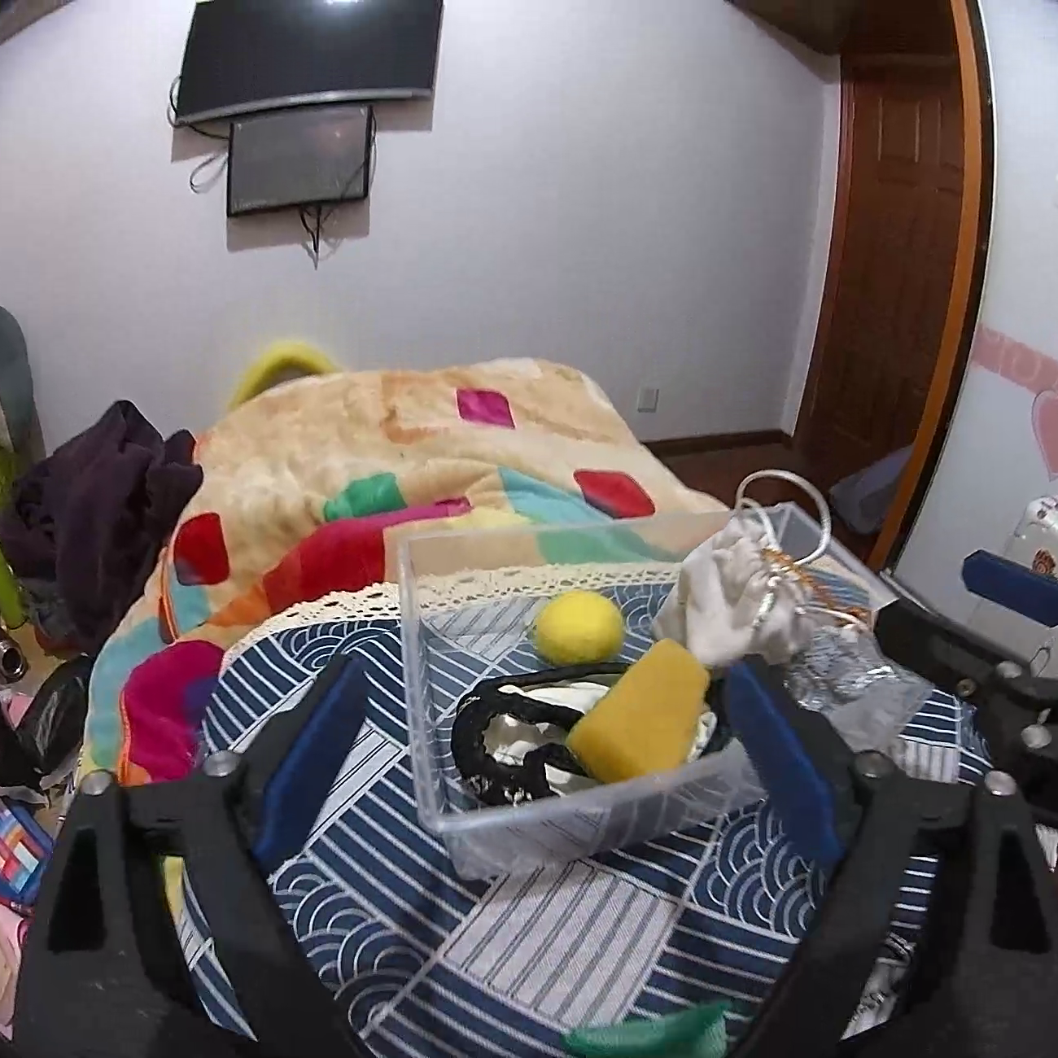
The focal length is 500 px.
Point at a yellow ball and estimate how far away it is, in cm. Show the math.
Pixel: (579, 625)
Edge pixels: (532, 631), (624, 623)
Size in pixels = √((624 − 532)² + (631 − 623)²) = 92 px
True size ≈ 5.0 cm
Distance = focal length × true size ÷ size in pixels = 500 × 5.0 ÷ 92 = 27.2 cm
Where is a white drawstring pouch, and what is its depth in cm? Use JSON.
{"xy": [736, 607], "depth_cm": 21.4}
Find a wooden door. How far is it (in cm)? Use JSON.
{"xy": [898, 245], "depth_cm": 138.2}
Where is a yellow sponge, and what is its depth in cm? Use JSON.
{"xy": [646, 717], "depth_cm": 17.2}
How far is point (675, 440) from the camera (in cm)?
202.7
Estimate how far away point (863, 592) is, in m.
0.249
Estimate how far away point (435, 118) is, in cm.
103.8
